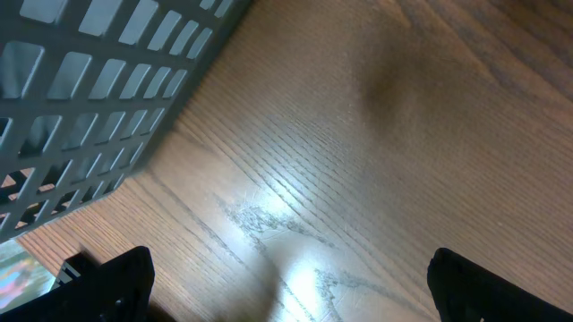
[request] Say the depth of pixel (333, 250).
[reply] That's 265 mm.
[request] What distance separates pixel (280, 49) from the camera?
[reply] About 251 mm from the camera.
[request] How far away does pixel (1, 227) sit from the point where this was shot?
[reply] It's about 171 mm away.
[request] How distant is pixel (95, 221) from pixel (190, 227)?
[reply] 126 mm
[request] Pick the farther one: pixel (190, 227) or pixel (532, 200).
[reply] Pixel (190, 227) is deeper.
